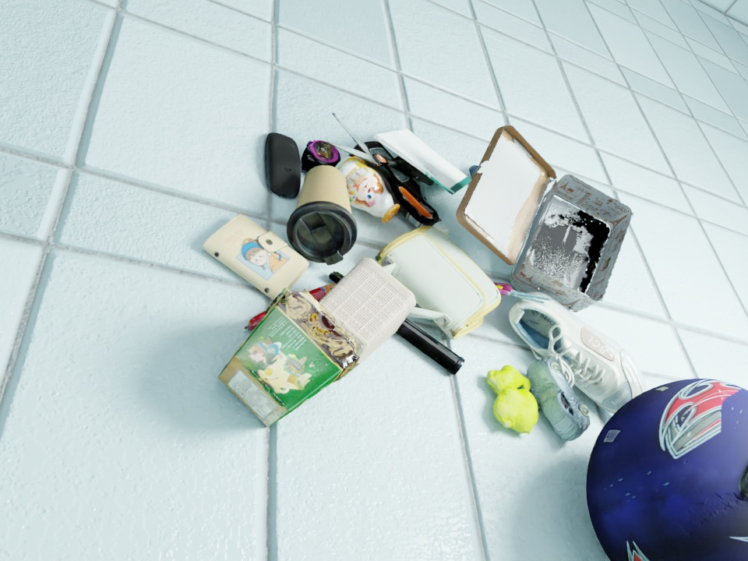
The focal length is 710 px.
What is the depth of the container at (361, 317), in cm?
87.4
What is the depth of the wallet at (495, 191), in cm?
126.9
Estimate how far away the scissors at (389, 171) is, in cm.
106.9
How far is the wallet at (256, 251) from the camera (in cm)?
90.8
